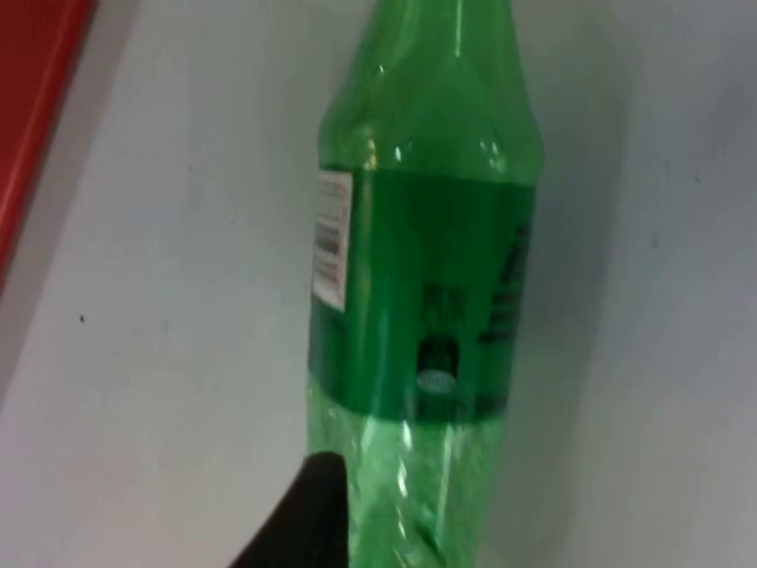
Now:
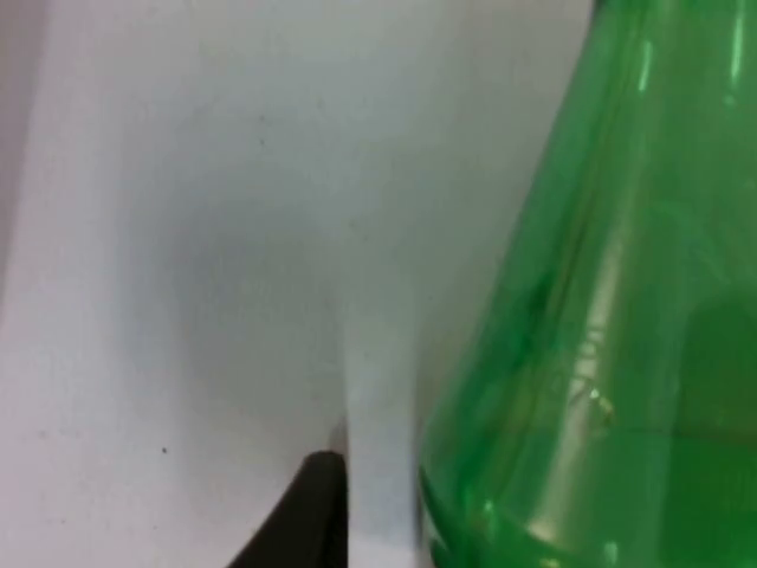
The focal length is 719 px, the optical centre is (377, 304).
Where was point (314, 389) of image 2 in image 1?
[295, 166]
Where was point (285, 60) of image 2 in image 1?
out of view
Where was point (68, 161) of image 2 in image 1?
[178, 17]
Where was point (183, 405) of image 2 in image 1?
[221, 166]
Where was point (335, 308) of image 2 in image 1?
[312, 119]
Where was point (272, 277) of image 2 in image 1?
[280, 96]
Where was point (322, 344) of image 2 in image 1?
[303, 139]
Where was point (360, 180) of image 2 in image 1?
[334, 47]
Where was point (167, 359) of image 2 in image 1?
[215, 138]
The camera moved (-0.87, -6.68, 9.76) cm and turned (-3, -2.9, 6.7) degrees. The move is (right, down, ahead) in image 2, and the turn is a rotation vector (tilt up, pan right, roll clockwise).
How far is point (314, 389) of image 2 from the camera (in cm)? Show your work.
In image 1: (295, 166)
Lens distortion: small
With the camera's turn undone = (295, 166) rotated by (3, 2.9, -6.7) degrees = (313, 136)
Parallax in y = 136 - 389 = -253 px
Pixels from centre = 136 - 304 = -168 px
Depth = (focal length * move down - pixels from centre * move ahead) / parallax = (719 * (-6.68) - (-168) * 9.76) / (-253) = (-4802.92 - (-1639.68)) / (-253) = -3163.24 / (-253) = 12.5 cm
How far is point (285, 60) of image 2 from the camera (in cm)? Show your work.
In image 1: out of view, so can't triangulate
Estimated depth ≈ 11.1 cm
